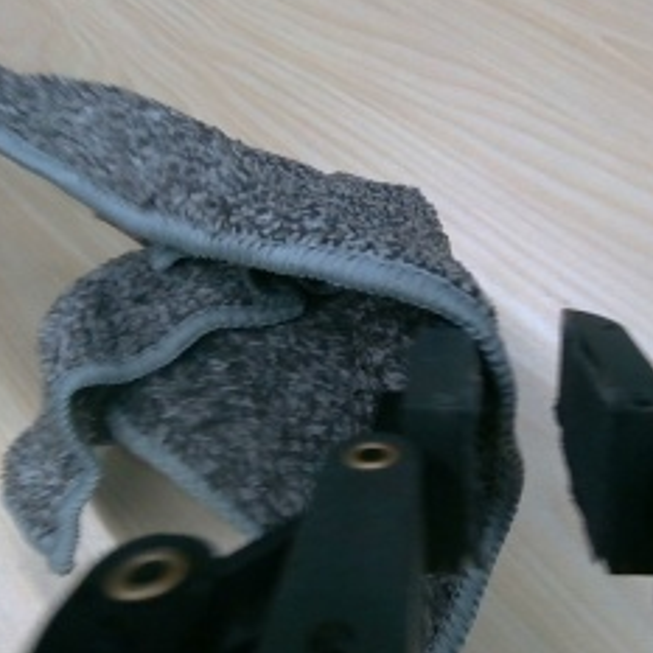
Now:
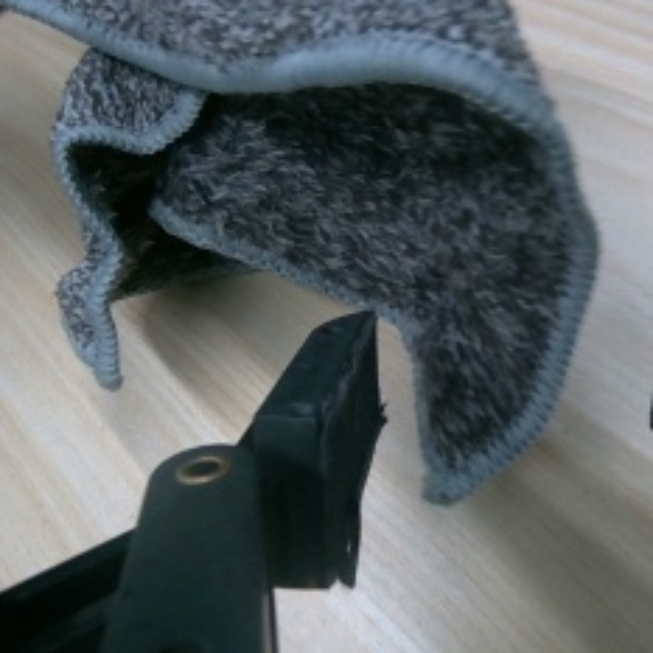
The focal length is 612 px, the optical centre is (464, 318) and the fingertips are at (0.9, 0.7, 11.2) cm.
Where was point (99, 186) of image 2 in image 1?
[82, 412]
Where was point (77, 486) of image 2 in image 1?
out of view
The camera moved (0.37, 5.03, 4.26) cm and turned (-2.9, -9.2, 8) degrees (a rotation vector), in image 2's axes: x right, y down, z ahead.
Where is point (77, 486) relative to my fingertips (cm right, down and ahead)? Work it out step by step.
Match in image 1: out of view, so can't triangulate
Depth by eye ≈ 14.9 cm
Right of the camera = (x − centre x) × depth / focal length = (77 − 464) × 14.9 / 612 = -9.4 cm
Down from the camera = (y − centre y) × depth / focal length = (486 − 318) × 14.9 / 612 = 4.1 cm
From the fingertips = (right, down, depth) − fingertips = (-9.4, 4.1, 14.9) − (0.9, 0.7, 11.2) = (-10.3, 3.4, 3.7) cm
Is that point where the fingertips would close? no
